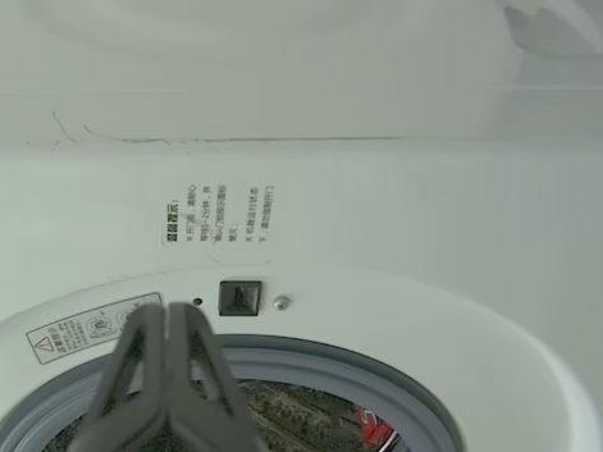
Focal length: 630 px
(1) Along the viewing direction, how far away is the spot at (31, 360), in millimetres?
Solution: Roughly 334 millimetres.
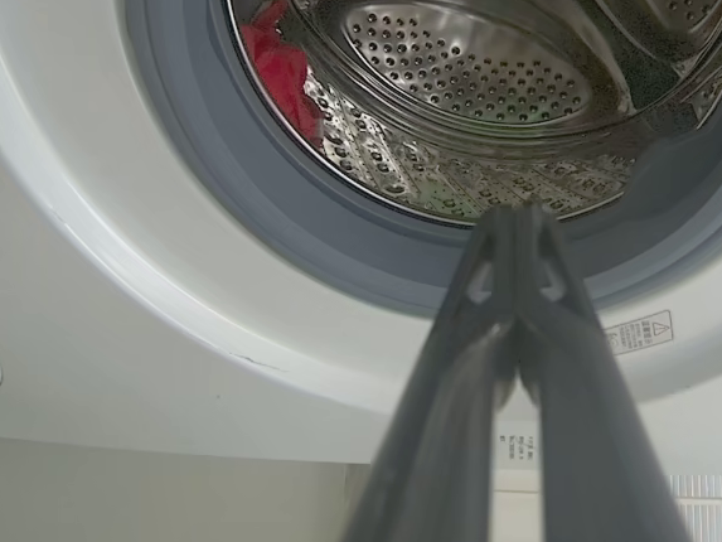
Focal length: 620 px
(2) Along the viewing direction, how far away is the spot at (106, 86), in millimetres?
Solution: Roughly 356 millimetres.
